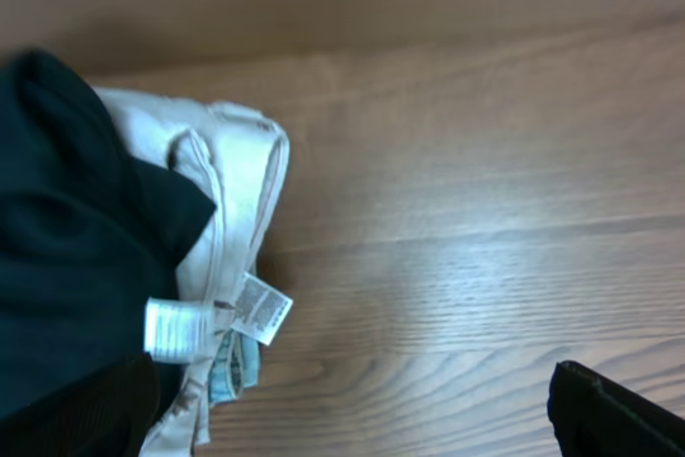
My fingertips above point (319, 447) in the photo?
Yes.
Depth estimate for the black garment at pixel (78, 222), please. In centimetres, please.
19.5cm.
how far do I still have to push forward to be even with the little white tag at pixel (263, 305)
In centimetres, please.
16.4cm.
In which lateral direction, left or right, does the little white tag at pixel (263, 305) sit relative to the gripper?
Left.
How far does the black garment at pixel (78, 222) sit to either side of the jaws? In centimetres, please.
13.2cm left.
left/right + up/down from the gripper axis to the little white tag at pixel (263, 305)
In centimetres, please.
6.4cm left / 10.1cm down.
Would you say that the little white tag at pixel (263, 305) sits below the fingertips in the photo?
No.
